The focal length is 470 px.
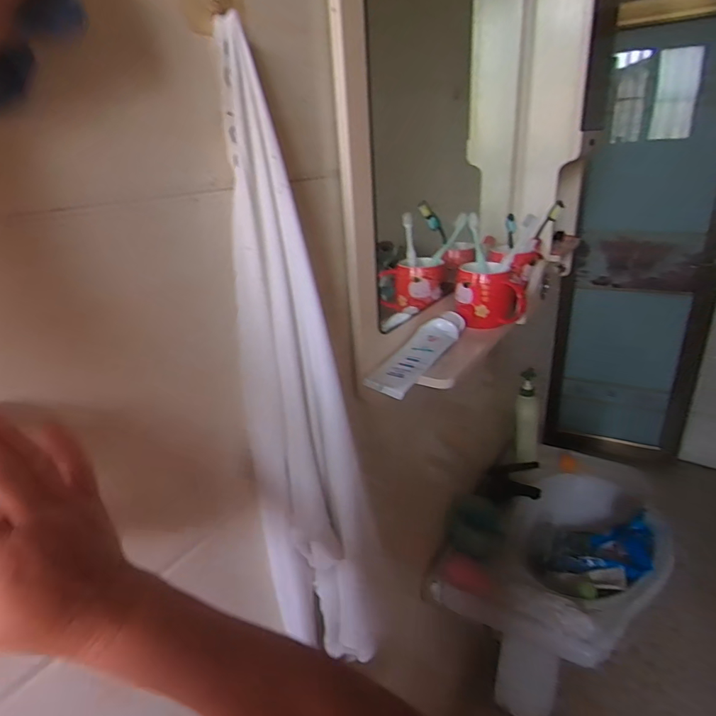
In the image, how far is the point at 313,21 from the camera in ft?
1.392

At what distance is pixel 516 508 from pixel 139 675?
0.960 m

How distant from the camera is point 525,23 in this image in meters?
0.849

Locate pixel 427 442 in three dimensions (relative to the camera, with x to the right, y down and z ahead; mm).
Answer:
(220, 267, 1483)

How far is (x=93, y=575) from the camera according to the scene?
0.267 meters

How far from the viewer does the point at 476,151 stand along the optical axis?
3.160 feet

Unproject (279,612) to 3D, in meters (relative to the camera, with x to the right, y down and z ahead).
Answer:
(-0.091, 0.295, 0.542)

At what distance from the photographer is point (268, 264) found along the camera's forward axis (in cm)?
39.1

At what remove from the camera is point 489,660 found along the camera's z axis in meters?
1.274

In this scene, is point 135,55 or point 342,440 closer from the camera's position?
point 135,55

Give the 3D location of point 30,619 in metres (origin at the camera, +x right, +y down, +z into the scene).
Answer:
(-0.173, 0.138, 0.247)

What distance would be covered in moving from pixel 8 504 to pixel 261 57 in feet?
1.236

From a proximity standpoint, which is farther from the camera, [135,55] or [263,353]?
[263,353]

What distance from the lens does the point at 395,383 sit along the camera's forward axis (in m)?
0.573

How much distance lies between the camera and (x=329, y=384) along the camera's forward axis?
0.429 m

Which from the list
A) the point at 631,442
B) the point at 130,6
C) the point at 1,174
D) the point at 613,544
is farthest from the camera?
the point at 631,442

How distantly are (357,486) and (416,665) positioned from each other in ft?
4.103

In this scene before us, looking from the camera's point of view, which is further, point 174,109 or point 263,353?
point 263,353

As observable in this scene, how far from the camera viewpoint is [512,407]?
4.004 ft

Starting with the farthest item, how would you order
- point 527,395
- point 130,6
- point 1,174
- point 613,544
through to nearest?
point 527,395
point 613,544
point 130,6
point 1,174

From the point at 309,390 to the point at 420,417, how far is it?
1.116 meters

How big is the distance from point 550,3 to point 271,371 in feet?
2.805
